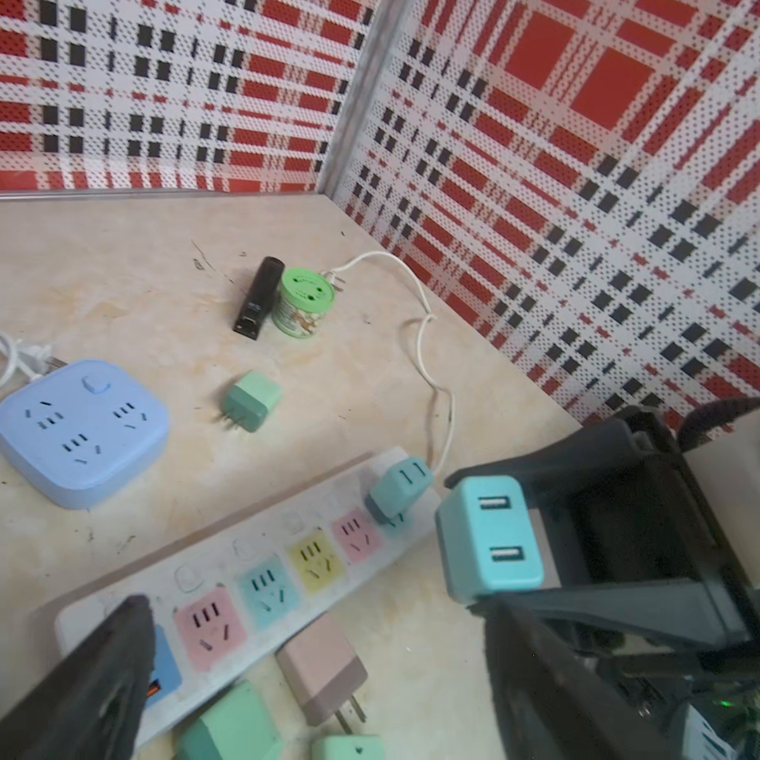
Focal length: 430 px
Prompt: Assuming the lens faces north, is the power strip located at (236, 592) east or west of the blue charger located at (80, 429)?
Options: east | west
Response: east

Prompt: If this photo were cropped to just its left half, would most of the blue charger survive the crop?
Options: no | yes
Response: yes

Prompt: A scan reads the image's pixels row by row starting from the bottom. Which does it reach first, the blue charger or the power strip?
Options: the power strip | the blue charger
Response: the power strip

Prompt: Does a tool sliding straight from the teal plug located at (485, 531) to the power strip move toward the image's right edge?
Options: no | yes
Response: no

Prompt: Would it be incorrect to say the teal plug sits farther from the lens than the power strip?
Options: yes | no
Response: yes

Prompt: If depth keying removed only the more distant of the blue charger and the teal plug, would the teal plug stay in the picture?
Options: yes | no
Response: yes

